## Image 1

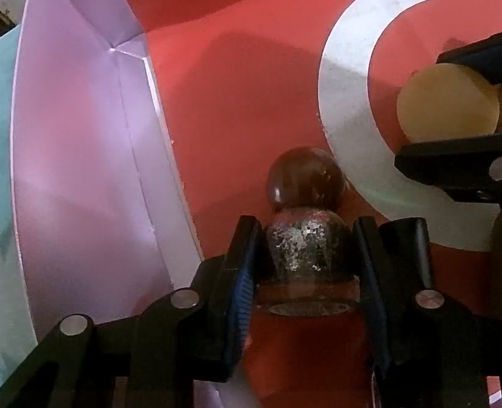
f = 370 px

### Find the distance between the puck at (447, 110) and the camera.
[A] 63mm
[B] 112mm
B

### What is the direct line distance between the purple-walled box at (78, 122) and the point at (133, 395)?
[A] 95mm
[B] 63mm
A

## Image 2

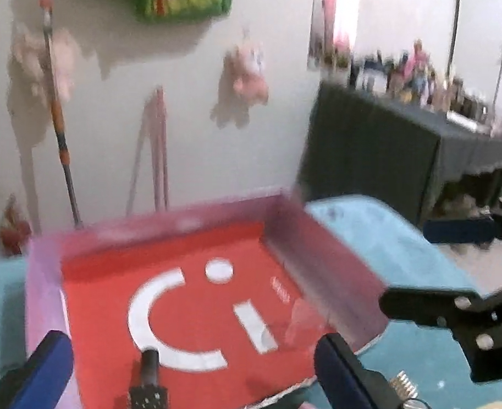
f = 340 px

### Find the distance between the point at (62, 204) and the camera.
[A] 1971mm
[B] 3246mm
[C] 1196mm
C

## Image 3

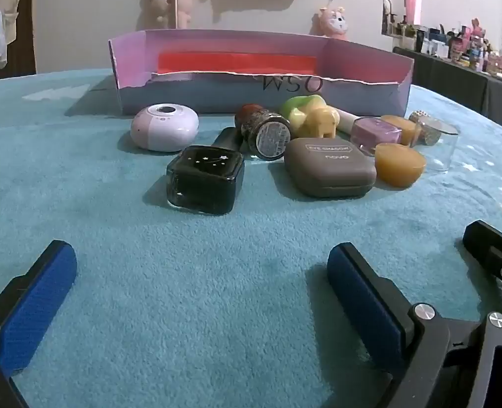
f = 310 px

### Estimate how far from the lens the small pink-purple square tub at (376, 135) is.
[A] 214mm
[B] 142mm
A

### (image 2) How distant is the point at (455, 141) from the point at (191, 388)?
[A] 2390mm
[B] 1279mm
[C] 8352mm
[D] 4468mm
B

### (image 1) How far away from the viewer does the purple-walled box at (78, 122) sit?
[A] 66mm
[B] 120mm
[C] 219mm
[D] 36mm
B

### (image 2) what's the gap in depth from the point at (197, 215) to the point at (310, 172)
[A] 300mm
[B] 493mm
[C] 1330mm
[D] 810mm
C

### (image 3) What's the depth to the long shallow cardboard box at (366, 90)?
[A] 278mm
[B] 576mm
A

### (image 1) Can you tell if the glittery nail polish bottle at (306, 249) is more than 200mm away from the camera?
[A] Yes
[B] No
B

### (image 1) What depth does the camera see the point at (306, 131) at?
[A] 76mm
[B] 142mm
B

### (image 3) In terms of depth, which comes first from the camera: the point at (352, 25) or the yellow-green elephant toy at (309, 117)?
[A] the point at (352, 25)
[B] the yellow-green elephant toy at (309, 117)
B

